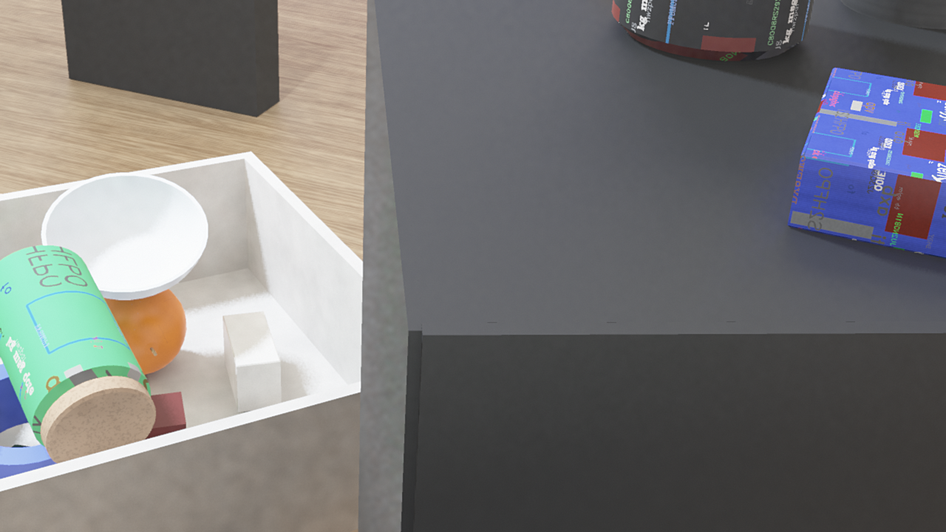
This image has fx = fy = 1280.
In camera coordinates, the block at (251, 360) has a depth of 1023 mm.
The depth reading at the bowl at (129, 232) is 1077 mm.
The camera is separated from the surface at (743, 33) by 514 mm.
